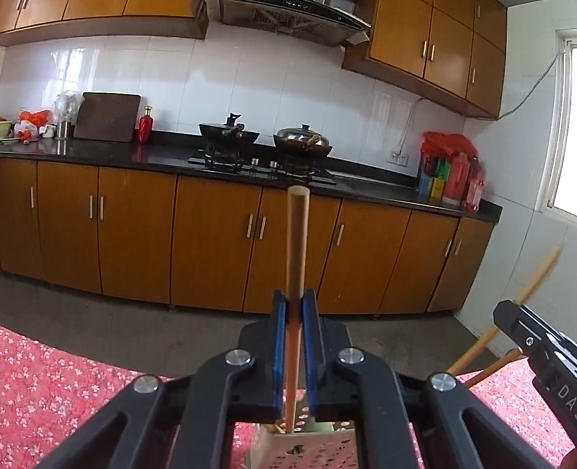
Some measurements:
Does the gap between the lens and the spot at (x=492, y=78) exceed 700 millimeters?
Yes.
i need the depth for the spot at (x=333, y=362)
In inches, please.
3.1 inches.
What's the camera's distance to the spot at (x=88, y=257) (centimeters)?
123.5 centimeters or so.
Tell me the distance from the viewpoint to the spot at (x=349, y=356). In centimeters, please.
The spot at (x=349, y=356) sits about 7.8 centimeters away.
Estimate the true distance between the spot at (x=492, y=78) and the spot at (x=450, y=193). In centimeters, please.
It's about 91.2 centimeters.
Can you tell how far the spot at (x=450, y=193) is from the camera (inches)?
It's about 69.0 inches away.
